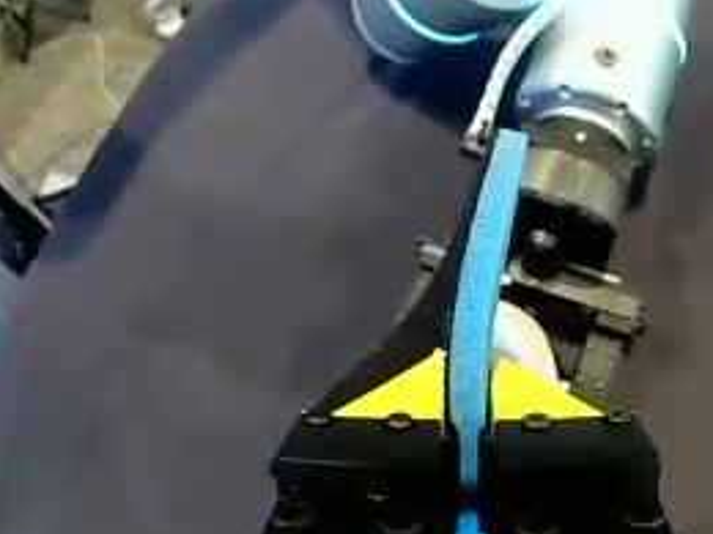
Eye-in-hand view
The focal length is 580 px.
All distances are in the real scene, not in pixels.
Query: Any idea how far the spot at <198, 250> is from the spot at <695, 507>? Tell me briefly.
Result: Around 38.3 cm.
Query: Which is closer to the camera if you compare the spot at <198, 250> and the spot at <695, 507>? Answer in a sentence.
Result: The spot at <695, 507> is in front.
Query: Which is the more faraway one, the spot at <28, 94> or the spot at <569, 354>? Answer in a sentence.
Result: The spot at <28, 94> is deeper.
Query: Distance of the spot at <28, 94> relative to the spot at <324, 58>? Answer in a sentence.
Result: It comes to 199.0 cm.
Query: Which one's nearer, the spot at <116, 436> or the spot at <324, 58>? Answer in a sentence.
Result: The closer one is the spot at <116, 436>.
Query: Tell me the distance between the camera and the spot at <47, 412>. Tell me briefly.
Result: Roughly 40.6 cm from the viewpoint.
